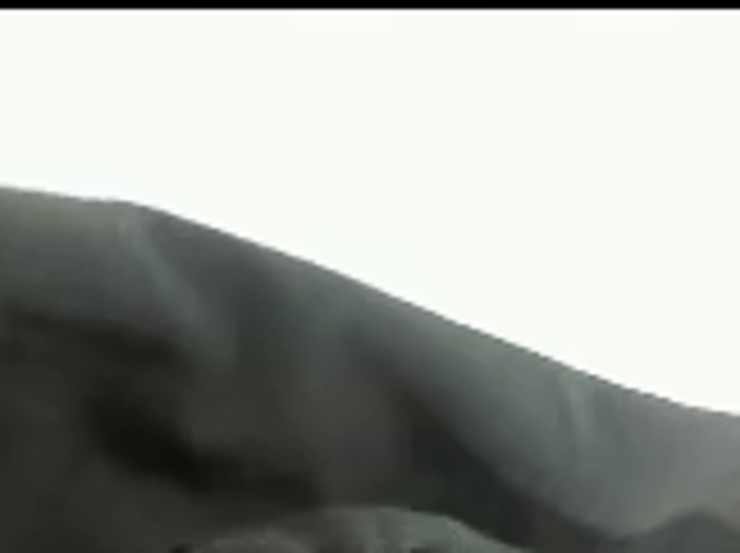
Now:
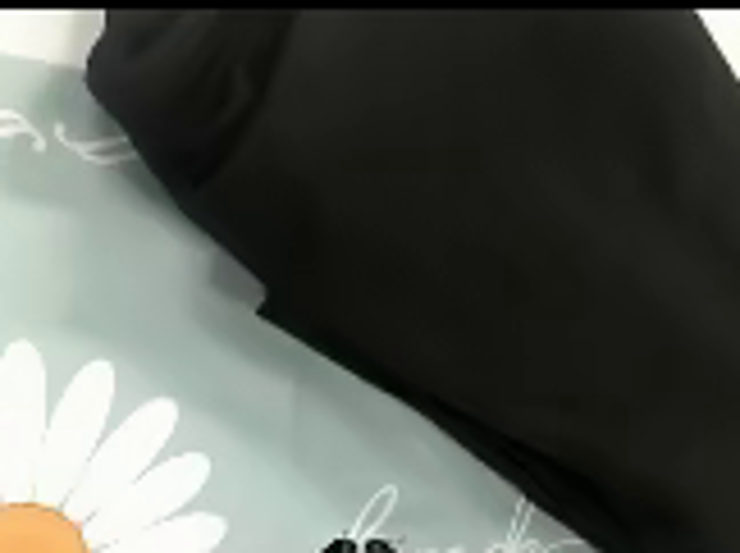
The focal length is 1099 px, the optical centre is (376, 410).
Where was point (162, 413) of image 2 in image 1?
out of view
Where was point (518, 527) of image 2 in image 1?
out of view
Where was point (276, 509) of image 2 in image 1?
out of view
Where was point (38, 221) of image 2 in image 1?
out of view
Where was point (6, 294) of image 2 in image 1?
out of view
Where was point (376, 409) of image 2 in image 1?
out of view
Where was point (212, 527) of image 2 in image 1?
out of view
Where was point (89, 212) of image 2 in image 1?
out of view
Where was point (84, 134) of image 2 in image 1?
out of view
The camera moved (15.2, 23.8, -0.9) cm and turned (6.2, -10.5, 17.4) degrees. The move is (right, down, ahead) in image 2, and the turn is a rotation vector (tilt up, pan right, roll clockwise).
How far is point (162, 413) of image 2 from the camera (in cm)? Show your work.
In image 1: out of view, so can't triangulate
Estimated depth ≈ 30.0 cm
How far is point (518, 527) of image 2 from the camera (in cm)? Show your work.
In image 1: out of view, so can't triangulate
Estimated depth ≈ 38.6 cm
